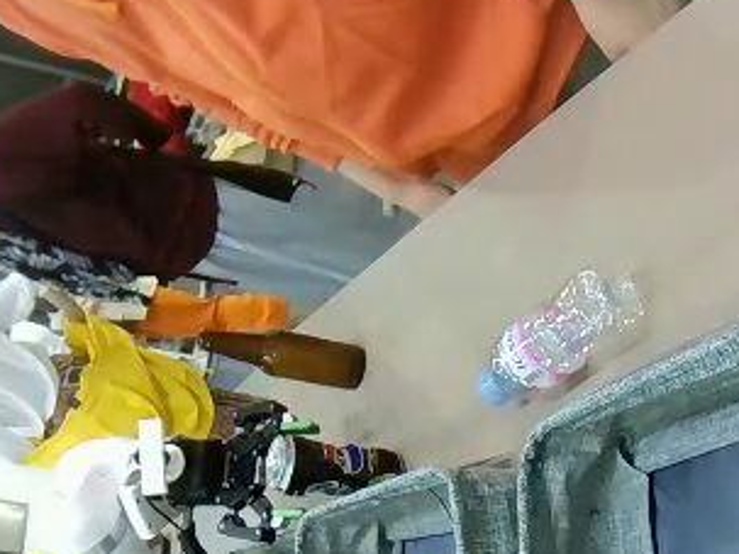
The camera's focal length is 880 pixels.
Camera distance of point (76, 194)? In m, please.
That's 2.117 m.

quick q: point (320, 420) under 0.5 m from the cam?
No.

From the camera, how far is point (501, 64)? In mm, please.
I'd estimate 798 mm.

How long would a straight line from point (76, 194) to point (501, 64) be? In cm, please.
Approximately 156.8 cm.

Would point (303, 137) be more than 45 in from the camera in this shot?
No.

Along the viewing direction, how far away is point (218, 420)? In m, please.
Looks like 2.768 m.

